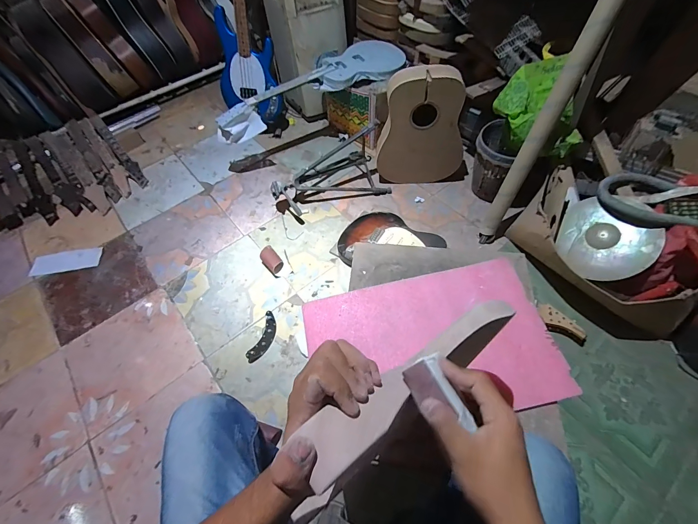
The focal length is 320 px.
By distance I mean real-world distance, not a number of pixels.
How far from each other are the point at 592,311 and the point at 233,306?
134.2 centimetres

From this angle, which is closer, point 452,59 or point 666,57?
point 666,57

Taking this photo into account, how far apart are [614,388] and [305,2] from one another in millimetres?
1928

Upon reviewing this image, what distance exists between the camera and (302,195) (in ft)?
4.938

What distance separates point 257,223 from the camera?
1.456m

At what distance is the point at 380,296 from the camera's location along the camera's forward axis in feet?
2.540

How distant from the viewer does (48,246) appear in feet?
4.650

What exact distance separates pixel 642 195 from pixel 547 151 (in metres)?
0.356

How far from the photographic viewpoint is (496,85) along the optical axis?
132.1cm

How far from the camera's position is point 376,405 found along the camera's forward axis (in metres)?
0.275

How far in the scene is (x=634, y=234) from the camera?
98.1 cm

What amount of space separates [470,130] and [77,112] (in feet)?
6.972

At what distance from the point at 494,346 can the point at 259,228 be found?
109.7cm

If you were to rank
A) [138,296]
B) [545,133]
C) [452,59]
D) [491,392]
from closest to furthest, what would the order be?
[491,392]
[545,133]
[138,296]
[452,59]

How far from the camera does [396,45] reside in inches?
62.56

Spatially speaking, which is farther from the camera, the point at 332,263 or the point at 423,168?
the point at 423,168

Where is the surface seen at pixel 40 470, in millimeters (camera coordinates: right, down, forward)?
(-940, 636, 961)

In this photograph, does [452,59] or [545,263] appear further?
[452,59]

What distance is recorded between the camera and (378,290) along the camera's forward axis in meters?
0.784

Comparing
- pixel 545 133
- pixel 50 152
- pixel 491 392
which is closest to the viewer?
pixel 491 392

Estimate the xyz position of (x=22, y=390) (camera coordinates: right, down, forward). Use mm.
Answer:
(-1131, 445, 1092)

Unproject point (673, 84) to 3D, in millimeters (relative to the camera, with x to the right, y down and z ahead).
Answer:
(1147, -626, 1115)

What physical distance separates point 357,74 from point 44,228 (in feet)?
5.264
